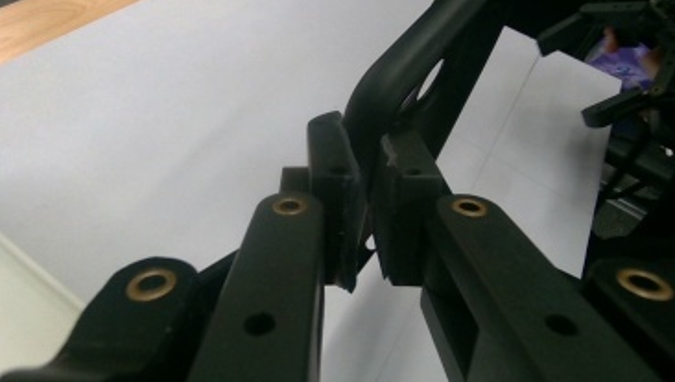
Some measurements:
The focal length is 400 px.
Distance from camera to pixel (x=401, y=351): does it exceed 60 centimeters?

No.

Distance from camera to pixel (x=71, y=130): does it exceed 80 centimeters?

No.

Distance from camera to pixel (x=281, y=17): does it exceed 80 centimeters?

No.

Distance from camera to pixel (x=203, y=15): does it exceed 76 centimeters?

No.

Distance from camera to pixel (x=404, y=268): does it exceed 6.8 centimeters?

Yes.

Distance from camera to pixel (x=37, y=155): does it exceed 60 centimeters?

No.

